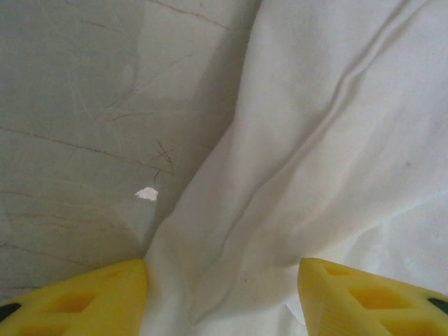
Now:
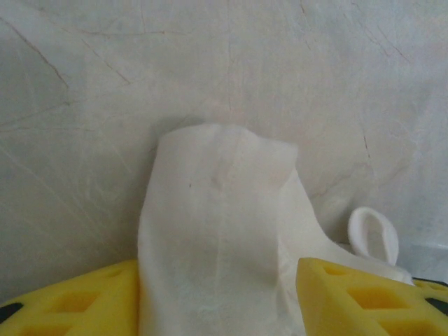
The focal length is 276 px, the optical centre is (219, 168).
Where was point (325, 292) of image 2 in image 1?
on the gripper
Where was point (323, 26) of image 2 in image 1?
out of view
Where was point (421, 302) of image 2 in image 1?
on the gripper
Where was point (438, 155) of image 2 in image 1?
out of view
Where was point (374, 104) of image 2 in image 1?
out of view
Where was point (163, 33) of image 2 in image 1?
out of view
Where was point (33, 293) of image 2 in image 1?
on the gripper
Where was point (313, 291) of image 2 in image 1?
on the gripper
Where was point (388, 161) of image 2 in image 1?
out of view
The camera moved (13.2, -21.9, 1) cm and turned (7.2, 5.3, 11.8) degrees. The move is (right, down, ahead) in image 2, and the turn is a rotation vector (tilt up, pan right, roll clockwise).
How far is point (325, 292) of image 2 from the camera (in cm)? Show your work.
Same point in image 1: it moves with the camera, so can't triangulate
Depth ≈ 7.1 cm
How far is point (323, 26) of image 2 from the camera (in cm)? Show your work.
Same point in image 1: out of view, so can't triangulate
Depth ≈ 12.1 cm
